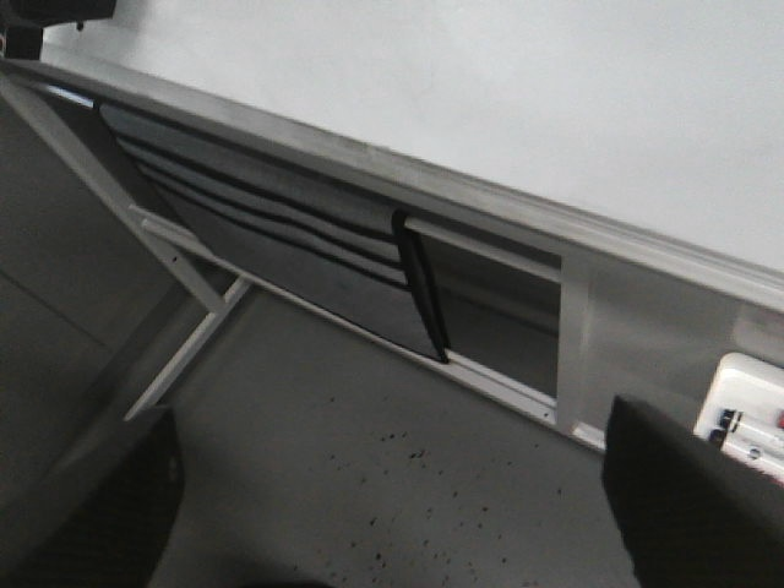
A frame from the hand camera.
- the whiteboard at (490,86) alignment move from the gripper's centerline: right by 5.1 cm / up by 5.6 cm
- the whiteboard at (490,86) forward offset from the jaw tips along the approach axis: 22.9 cm
